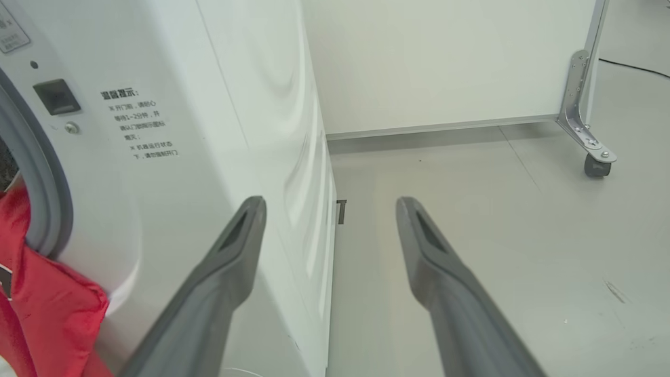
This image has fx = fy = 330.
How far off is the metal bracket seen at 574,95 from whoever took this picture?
Around 84.3 cm.

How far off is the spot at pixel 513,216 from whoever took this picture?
Around 74.5 cm.

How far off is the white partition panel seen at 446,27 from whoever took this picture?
Around 77.3 cm.

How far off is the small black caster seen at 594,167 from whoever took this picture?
Around 77.8 cm.

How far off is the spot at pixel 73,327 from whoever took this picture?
Around 31.2 cm.

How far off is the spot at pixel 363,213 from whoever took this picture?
Around 81.9 cm.

